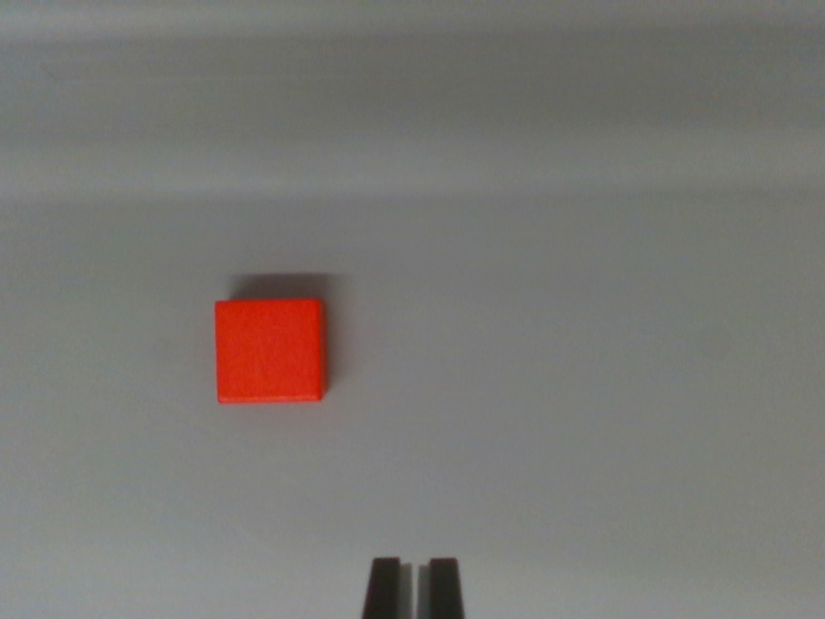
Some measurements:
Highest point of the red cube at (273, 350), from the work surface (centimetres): 2.1
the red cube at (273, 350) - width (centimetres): 4.6
